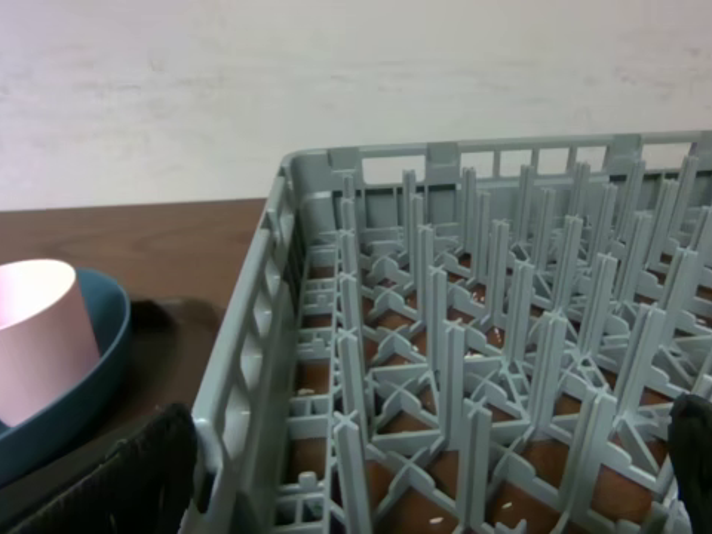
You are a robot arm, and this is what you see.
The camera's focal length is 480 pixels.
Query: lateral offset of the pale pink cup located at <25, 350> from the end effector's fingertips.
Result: left: 21.3 centimeters
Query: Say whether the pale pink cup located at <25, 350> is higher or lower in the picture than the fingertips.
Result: higher
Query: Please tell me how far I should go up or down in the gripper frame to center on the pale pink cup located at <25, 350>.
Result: down: 7.7 centimeters
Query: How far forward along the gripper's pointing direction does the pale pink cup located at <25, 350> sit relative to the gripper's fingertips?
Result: about 14.0 centimeters
